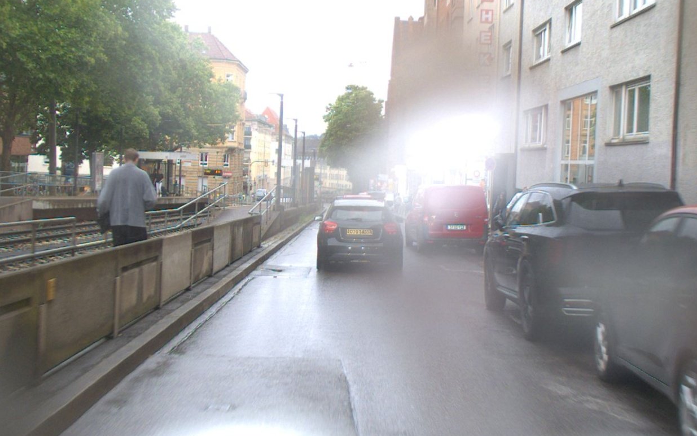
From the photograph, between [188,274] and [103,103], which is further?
[103,103]

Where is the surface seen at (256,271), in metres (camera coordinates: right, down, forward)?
(-1.81, 1.01, 17.95)

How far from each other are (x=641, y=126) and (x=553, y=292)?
532 inches

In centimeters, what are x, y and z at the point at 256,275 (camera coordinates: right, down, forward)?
(-175, 104, 1739)

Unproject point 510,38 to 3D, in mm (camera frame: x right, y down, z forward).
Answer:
(6462, -6827, 36137)

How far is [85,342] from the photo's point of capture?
24.6 ft

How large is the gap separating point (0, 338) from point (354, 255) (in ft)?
40.5

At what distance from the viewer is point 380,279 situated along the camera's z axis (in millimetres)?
17945

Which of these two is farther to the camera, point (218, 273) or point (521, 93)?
point (521, 93)

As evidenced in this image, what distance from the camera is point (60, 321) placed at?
675cm

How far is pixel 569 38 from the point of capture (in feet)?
92.0

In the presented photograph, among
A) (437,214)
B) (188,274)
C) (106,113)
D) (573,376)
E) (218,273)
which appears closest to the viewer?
(573,376)

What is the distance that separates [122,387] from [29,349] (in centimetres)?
132

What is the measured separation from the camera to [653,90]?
1956 centimetres

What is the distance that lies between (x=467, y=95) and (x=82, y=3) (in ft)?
66.0

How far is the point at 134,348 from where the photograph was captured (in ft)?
28.2

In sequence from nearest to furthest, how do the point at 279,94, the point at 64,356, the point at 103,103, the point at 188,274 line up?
1. the point at 64,356
2. the point at 188,274
3. the point at 279,94
4. the point at 103,103

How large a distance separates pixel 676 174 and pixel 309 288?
305 inches

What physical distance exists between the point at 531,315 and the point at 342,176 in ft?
28.3

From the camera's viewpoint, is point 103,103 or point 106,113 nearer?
point 103,103

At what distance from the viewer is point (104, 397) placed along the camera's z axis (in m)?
6.78

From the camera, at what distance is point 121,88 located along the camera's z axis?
5544cm

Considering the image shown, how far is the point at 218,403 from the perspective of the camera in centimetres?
711
